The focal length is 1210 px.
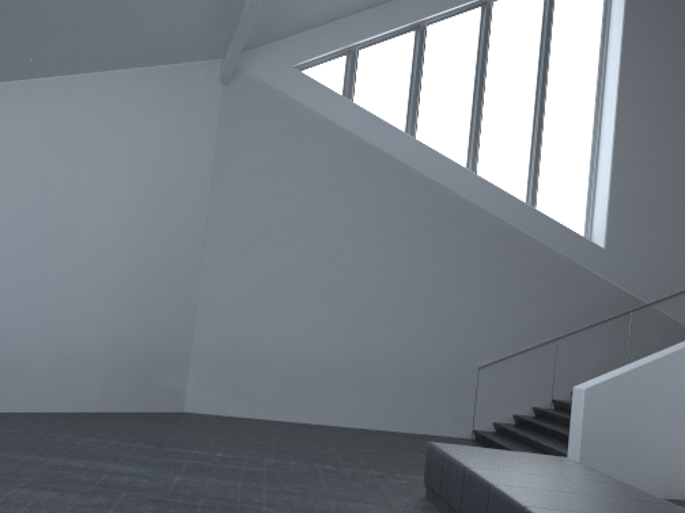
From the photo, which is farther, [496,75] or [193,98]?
[496,75]

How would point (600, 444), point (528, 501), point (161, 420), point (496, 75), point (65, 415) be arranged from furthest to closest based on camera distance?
point (496, 75) → point (161, 420) → point (65, 415) → point (600, 444) → point (528, 501)

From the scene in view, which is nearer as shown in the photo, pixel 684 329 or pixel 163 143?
pixel 163 143

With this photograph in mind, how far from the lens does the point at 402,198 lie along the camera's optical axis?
845 inches

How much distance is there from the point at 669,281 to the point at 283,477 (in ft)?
40.7

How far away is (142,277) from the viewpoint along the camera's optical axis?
1880 centimetres

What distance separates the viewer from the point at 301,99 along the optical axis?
2087 cm

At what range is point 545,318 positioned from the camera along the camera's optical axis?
22.3 meters

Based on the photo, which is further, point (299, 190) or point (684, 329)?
point (684, 329)

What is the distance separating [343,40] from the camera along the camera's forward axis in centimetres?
2116

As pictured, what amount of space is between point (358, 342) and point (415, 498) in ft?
28.2

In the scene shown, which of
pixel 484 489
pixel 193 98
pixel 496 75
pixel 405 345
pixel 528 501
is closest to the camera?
pixel 528 501

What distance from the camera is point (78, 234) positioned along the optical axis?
1739 cm

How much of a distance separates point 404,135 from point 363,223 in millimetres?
1769

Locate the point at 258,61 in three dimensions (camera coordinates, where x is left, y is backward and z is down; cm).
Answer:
(144, -2063, -337)

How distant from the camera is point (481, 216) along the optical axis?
2197cm

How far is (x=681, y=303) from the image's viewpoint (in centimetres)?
2333

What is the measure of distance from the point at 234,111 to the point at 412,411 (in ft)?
20.0

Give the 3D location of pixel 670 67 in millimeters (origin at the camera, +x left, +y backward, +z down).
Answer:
(-6285, -23397, -3649)

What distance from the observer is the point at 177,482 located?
11.6 meters

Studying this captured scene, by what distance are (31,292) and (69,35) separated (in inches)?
142

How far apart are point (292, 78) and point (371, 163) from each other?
206cm

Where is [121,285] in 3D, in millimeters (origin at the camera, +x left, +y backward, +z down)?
(3389, -18373, 449)
